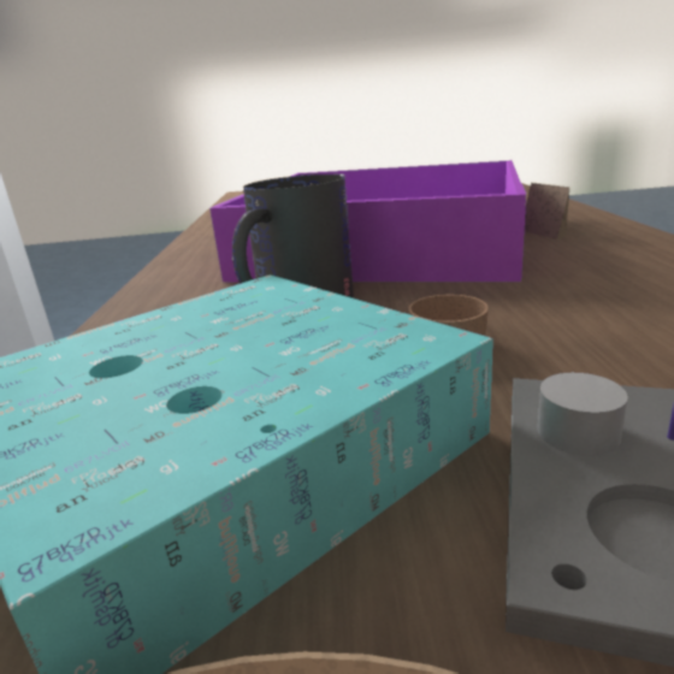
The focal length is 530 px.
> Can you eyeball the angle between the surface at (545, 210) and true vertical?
around 12 degrees
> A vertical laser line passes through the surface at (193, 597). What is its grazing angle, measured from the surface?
around 0 degrees
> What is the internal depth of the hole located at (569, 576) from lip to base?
around 0.9 cm
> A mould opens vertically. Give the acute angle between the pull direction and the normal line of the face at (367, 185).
around 90 degrees
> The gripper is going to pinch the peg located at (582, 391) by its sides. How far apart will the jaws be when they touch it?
around 3.2 cm
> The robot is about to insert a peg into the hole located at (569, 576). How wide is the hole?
around 1.0 cm
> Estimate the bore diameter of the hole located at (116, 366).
around 2.3 cm
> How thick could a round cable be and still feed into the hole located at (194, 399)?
around 2.1 cm
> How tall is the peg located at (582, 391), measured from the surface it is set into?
around 2.0 cm
